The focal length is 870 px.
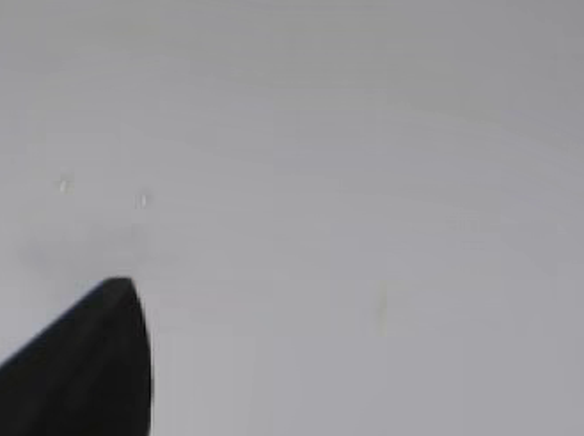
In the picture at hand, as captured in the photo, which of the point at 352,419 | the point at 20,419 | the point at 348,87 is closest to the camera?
the point at 20,419

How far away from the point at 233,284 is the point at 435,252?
3.24 inches

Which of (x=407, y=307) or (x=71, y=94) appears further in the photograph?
(x=71, y=94)

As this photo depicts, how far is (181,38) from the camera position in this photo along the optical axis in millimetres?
412

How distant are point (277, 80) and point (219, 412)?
153mm

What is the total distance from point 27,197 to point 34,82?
60 mm

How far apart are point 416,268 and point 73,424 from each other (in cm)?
26.3

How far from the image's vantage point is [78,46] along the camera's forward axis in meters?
0.411

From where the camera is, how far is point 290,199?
1.206ft

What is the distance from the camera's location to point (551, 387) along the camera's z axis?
32.5 cm

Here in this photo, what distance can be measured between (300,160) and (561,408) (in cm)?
14.7

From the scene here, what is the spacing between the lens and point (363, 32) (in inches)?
16.21

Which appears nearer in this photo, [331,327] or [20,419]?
[20,419]

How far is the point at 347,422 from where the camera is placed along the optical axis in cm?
32.1

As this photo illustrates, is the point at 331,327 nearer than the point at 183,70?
Yes

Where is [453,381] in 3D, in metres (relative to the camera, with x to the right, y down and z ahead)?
(0.061, 0.062, 0.327)

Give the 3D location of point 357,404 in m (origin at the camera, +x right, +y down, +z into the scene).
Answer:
(0.024, 0.069, 0.324)

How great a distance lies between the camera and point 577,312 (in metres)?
0.339

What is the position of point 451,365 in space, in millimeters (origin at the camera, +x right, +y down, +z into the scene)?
(61, 56, 330)

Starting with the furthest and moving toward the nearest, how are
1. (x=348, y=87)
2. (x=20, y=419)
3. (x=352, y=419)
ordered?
(x=348, y=87) > (x=352, y=419) > (x=20, y=419)

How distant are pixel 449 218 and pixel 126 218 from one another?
133 mm

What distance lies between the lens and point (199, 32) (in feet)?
1.357

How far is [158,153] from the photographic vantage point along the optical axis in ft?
1.249
